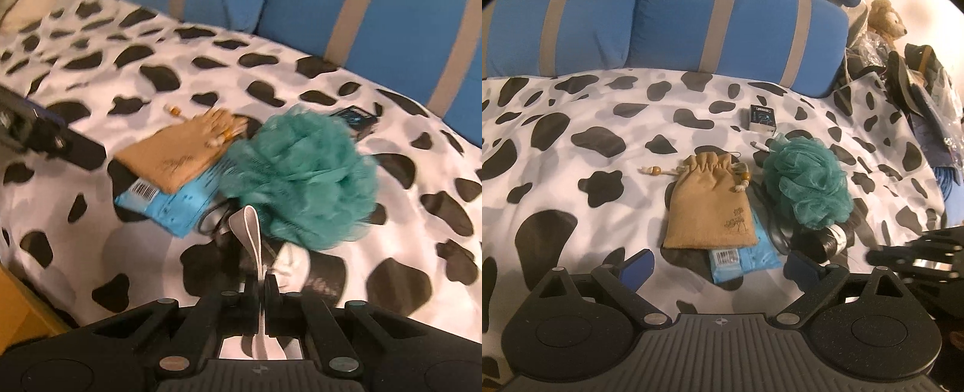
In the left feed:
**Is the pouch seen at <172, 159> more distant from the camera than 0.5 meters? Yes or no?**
No.

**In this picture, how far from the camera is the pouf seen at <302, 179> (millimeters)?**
205 millimeters.

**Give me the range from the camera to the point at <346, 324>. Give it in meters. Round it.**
0.08 meters.

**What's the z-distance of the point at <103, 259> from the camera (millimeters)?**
231 millimeters.

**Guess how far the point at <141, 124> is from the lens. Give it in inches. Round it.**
13 inches.

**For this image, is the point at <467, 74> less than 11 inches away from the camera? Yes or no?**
No.

